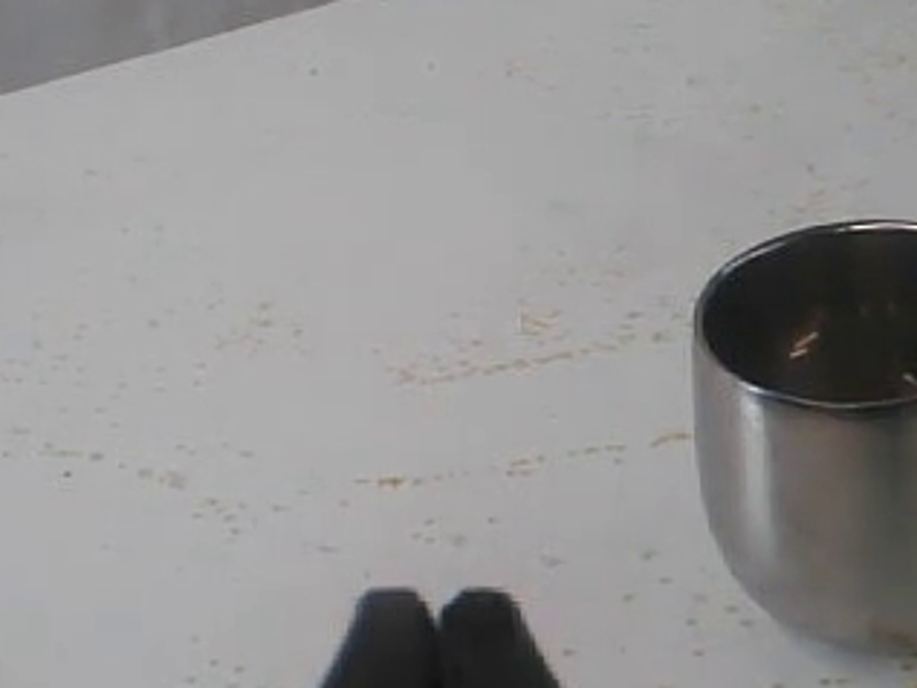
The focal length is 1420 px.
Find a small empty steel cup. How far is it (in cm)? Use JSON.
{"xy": [880, 426], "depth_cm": 27.2}
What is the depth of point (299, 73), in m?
0.656
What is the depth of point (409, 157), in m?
0.558
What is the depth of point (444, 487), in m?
0.389
